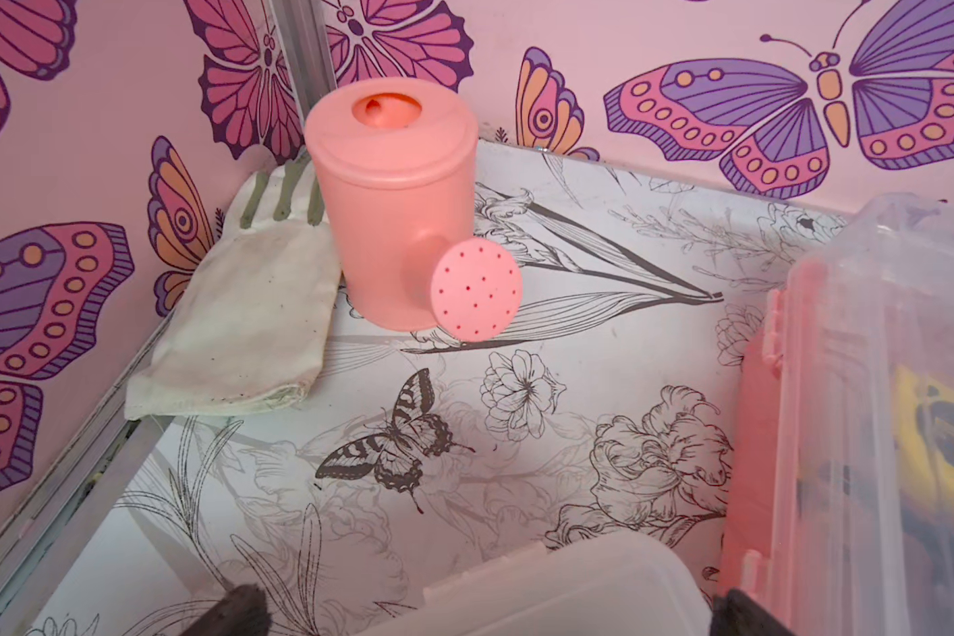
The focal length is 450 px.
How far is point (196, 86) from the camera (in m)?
0.35
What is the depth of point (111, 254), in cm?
31.3
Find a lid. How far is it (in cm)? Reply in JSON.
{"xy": [388, 130], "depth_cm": 23.9}
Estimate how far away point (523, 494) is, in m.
0.26
